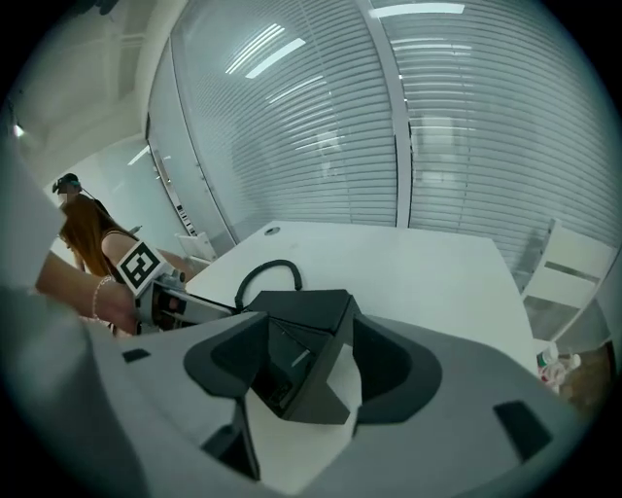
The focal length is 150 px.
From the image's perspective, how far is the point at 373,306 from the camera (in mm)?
222

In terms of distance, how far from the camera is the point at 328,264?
33.3cm

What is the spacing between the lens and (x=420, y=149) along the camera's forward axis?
0.893ft

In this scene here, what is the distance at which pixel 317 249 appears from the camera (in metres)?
0.389

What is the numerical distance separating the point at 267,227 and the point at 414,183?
1.781ft

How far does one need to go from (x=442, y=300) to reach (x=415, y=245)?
15.7cm

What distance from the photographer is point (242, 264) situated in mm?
412

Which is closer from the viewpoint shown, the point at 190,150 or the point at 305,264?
the point at 305,264

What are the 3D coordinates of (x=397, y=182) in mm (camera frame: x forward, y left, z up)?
(347, -232, 173)

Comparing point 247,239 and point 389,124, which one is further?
point 247,239

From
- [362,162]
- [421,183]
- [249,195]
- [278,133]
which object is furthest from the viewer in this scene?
[249,195]

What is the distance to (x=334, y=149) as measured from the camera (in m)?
0.387

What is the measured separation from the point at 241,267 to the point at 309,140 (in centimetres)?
44.0

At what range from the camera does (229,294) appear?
1.037 ft

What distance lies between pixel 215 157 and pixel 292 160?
1.701 ft

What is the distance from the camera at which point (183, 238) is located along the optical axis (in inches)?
21.98

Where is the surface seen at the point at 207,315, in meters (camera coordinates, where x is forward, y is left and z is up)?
(0.151, 0.130, -0.087)

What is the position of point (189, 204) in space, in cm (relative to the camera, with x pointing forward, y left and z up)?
(115.0, 118.2, 40.0)

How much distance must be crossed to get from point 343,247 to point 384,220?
7.22 inches

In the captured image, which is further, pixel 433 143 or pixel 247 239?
pixel 247 239

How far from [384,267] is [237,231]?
2.965ft

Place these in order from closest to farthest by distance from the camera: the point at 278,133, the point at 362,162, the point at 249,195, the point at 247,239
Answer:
the point at 362,162 < the point at 278,133 < the point at 247,239 < the point at 249,195

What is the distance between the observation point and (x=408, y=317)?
19.0 cm
